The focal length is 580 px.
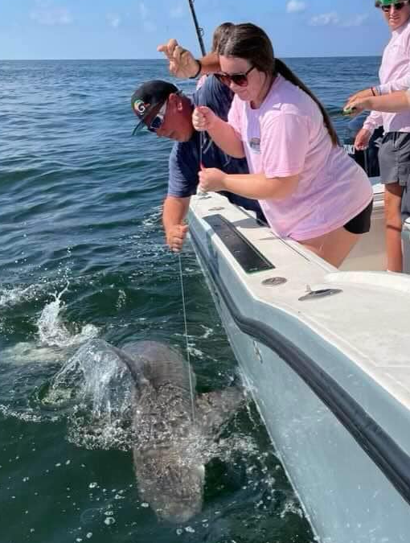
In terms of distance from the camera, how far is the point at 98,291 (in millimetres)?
5151

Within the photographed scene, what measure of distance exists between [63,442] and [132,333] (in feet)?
4.24

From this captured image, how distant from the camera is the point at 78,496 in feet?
9.50

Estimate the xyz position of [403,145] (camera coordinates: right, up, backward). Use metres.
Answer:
(1.19, 0.76, -3.39)

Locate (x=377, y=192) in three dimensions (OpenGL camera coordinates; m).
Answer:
(1.33, 0.61, -4.39)

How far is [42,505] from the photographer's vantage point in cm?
286

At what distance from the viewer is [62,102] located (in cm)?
2301

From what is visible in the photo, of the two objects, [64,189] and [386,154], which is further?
[64,189]

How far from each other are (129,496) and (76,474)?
0.34 metres

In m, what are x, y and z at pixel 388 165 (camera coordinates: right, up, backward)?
(1.14, 0.66, -3.51)

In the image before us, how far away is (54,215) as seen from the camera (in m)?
7.72

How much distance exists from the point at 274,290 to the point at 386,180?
61.6 inches

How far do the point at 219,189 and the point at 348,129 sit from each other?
464 cm

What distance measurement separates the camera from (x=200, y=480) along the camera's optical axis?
2877 mm

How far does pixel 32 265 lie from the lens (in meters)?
5.85

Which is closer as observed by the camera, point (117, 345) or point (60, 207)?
point (117, 345)

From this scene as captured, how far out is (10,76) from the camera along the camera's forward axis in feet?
176

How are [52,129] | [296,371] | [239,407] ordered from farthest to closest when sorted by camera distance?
[52,129] → [239,407] → [296,371]

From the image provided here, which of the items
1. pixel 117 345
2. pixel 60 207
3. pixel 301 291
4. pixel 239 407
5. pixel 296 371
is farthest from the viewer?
pixel 60 207

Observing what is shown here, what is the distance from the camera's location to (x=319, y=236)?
2.80m

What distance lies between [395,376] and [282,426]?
118 centimetres

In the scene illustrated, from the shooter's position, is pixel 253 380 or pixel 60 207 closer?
pixel 253 380

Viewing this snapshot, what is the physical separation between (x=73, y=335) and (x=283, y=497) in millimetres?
2261
